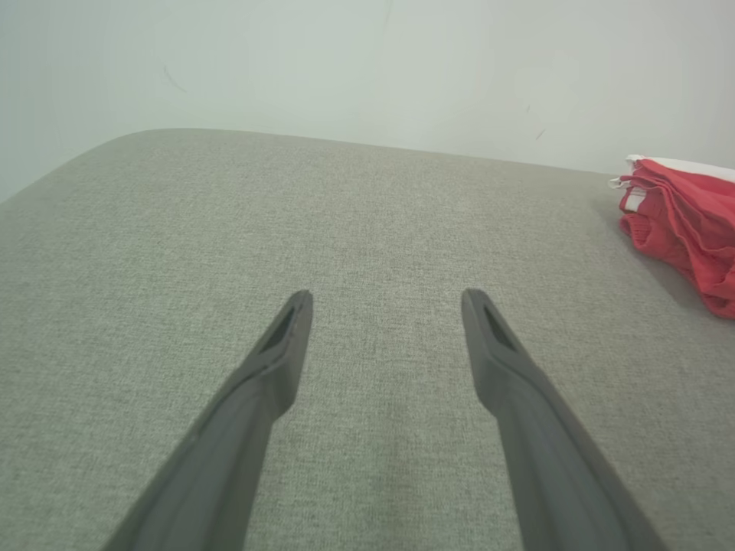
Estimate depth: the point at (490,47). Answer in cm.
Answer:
54.0cm.
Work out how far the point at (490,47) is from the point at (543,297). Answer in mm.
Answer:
469mm.
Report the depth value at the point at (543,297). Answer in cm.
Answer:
23.2cm.
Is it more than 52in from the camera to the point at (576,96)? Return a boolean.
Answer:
False
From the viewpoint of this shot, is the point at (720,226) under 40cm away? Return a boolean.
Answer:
True
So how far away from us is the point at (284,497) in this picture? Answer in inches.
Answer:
5.8in.
